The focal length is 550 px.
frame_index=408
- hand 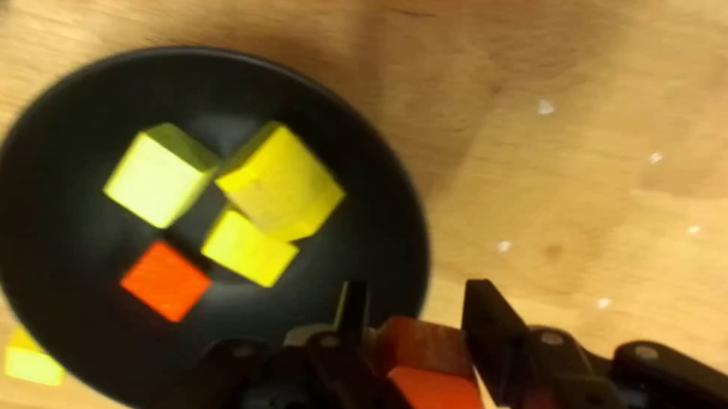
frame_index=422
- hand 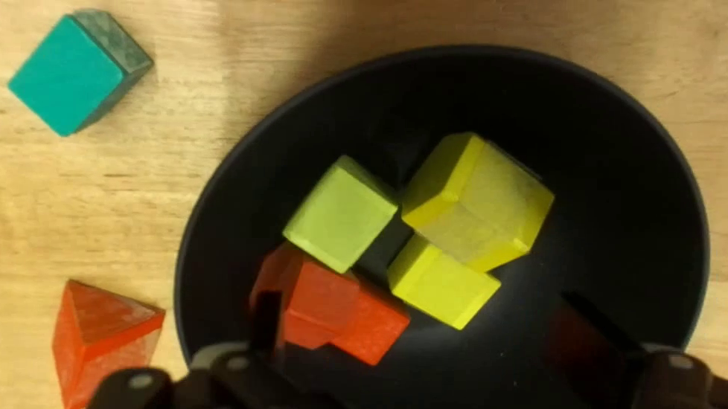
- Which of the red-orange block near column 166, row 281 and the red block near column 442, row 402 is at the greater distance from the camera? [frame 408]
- That's the red-orange block.
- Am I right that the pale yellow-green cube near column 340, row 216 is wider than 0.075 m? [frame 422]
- no
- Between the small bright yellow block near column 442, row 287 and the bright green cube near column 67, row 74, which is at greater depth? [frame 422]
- It would be the small bright yellow block.
